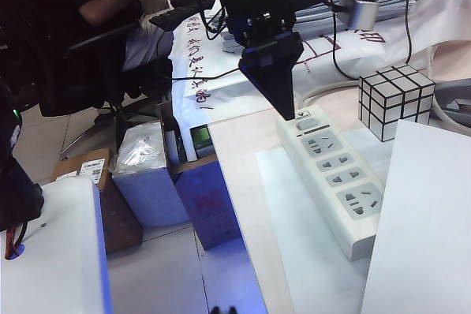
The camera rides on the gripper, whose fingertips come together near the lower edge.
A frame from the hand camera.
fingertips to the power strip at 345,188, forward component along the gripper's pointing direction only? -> 20.1 centimeters or so.
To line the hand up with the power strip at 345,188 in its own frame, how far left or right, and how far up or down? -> Move 8.3 centimeters right and 9.6 centimeters down.
